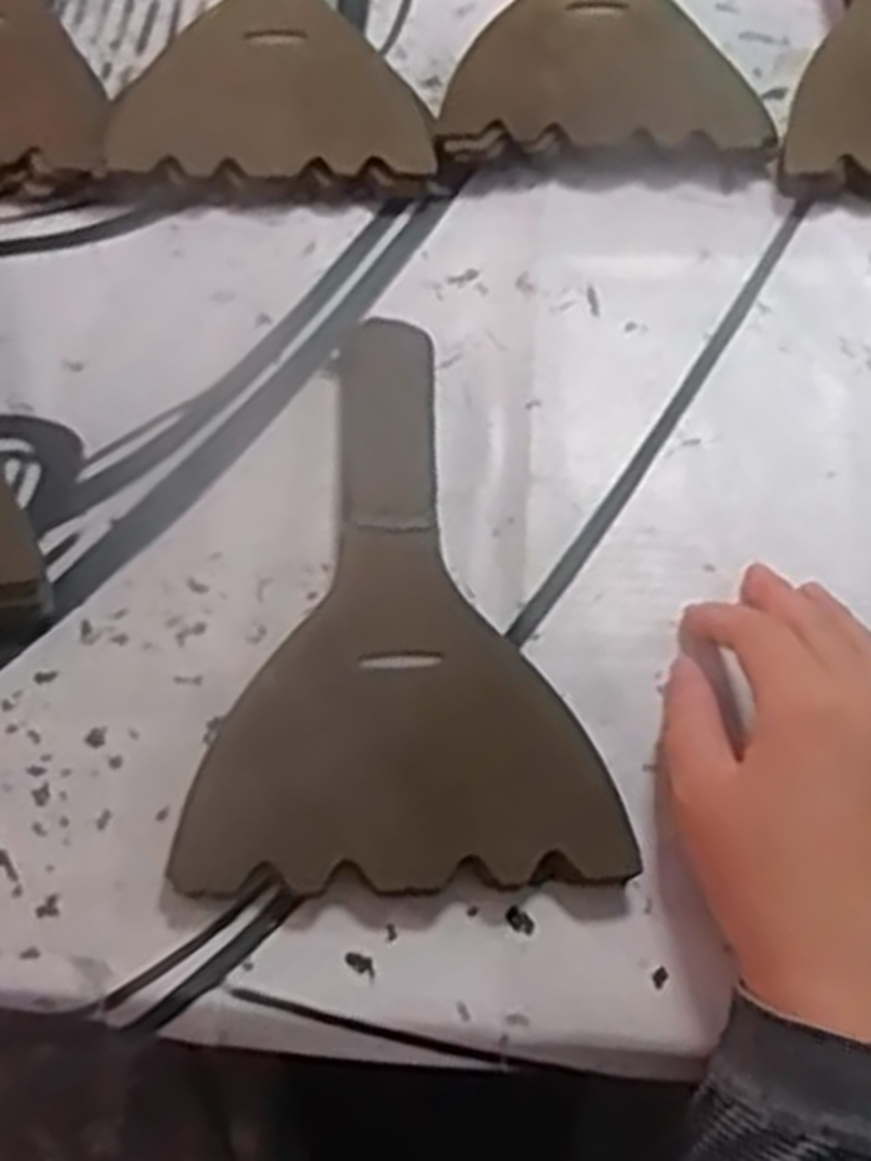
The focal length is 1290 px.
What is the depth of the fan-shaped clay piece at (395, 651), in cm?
47.7
